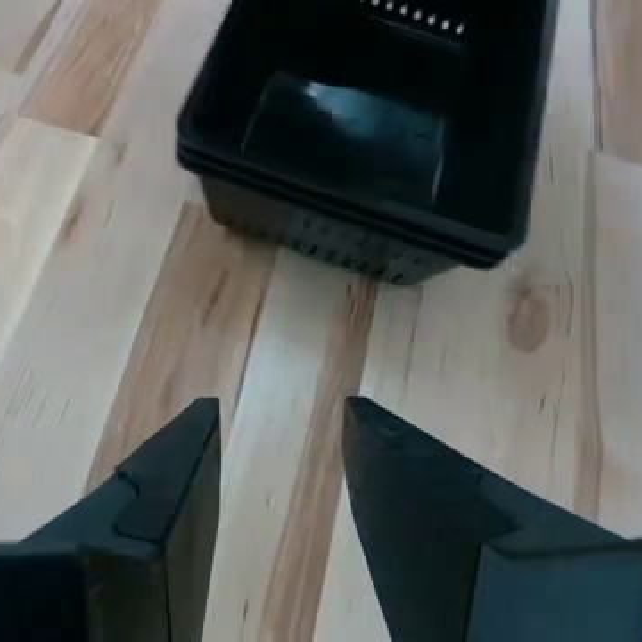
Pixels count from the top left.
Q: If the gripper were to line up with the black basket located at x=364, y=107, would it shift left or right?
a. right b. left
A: a
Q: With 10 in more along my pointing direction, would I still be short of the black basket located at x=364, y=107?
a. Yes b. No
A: b
